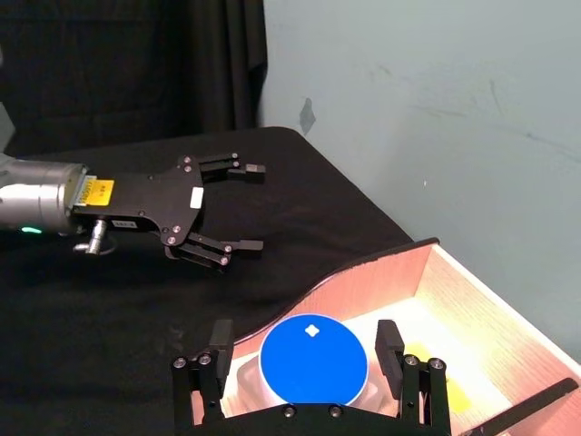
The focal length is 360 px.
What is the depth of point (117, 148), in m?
0.664
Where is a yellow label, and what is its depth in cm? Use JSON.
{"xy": [97, 191], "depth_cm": 28.0}
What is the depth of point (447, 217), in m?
0.420
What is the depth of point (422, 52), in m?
0.404
